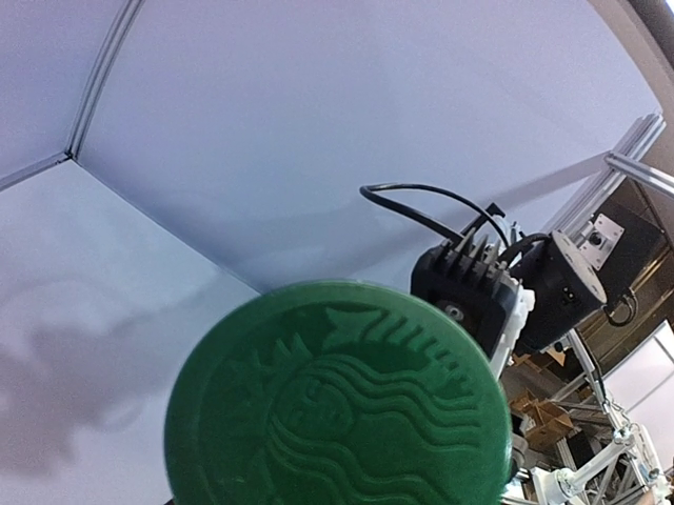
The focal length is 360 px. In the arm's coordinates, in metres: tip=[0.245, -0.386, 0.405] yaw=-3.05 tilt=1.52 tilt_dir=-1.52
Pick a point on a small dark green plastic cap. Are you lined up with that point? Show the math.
Small dark green plastic cap: at (340, 394)
Where the gripper would land if lowered vertically: below the image
Offset right in the image ~ -0.022 m
Offset up in the image ~ -0.012 m, ignoring height (the point only appears above the landing spot because of the viewpoint)
Image right, in the arm's axes = (cos(yaw), sin(yaw)) = (cos(-3.05), sin(-3.05)) = (-0.996, -0.091)
Image up, in the arm's axes = (-sin(yaw), cos(yaw)) = (0.091, -0.996)
Move = offset right * image right + offset up * image up = -0.022 * (-0.996, -0.091) + (-0.012) * (0.091, -0.996) = (0.021, 0.014) m
New position = tip + move = (0.245, -0.386) + (0.021, 0.014) = (0.266, -0.372) m
Length of the move = sqrt(0.021**2 + 0.014**2) = 0.025 m
Lined up (within 0.02 m)? 0.025 >= 0.02, so no
